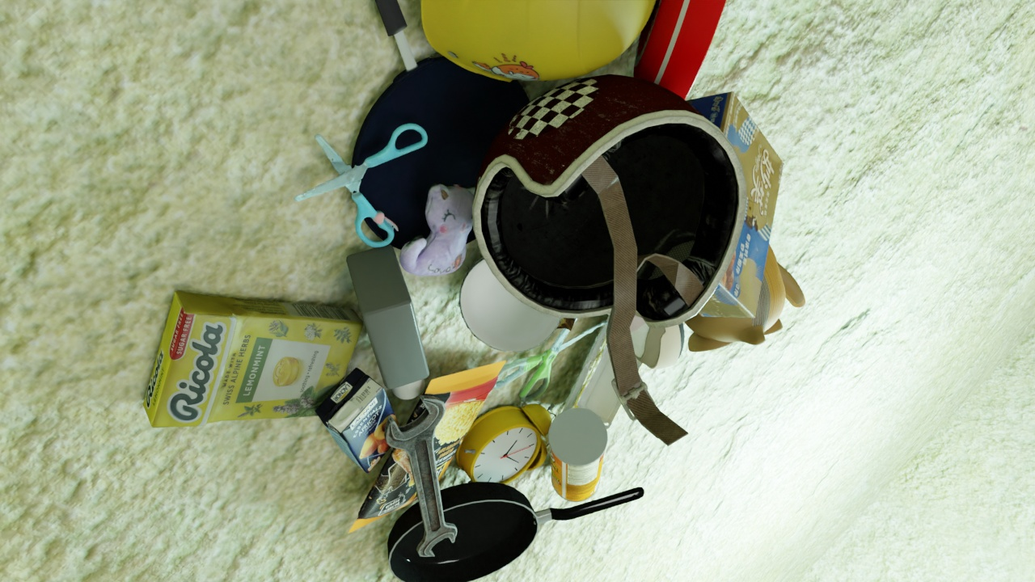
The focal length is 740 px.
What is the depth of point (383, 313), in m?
0.717
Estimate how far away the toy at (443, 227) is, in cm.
71.4
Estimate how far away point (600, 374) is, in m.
0.975
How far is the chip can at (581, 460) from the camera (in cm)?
102.7
